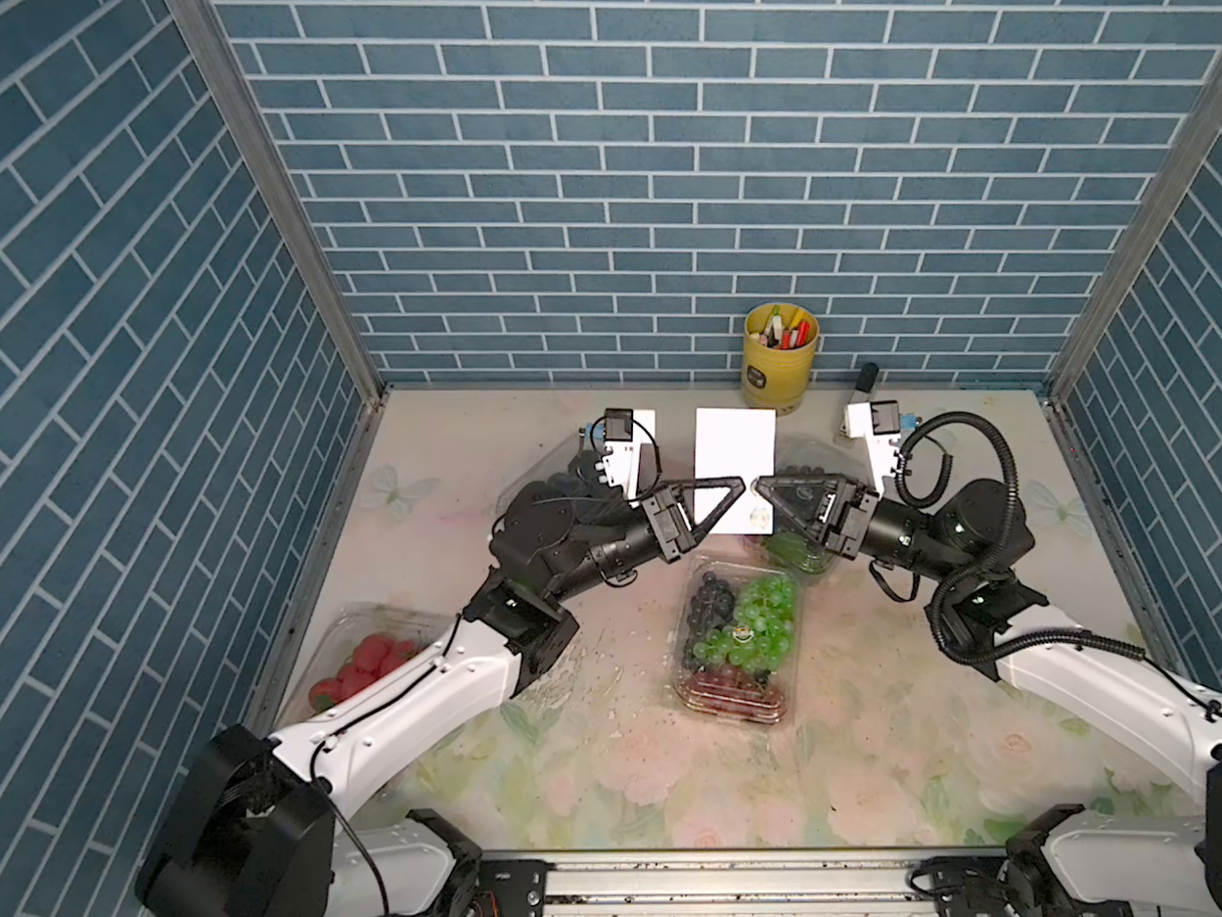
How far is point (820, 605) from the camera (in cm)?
97.5
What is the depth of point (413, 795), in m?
0.82
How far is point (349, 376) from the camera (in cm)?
121.2
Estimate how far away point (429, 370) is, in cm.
125.7
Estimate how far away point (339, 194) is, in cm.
99.3
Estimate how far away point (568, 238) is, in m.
1.06
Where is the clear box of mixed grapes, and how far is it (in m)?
(740, 623), 0.873 m
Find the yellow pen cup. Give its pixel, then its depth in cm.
(779, 348), 109.9 cm
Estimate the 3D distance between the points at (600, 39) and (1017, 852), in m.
0.97
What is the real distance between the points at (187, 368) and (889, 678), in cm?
90.8
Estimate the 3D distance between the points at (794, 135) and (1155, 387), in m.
0.62
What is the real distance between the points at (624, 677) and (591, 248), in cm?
61.2
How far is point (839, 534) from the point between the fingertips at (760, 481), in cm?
9.4
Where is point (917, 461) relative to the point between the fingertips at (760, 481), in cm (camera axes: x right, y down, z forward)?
14.7, -1.9, -0.7
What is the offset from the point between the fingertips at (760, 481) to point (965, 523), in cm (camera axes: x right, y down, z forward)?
15.5, 3.0, -10.5
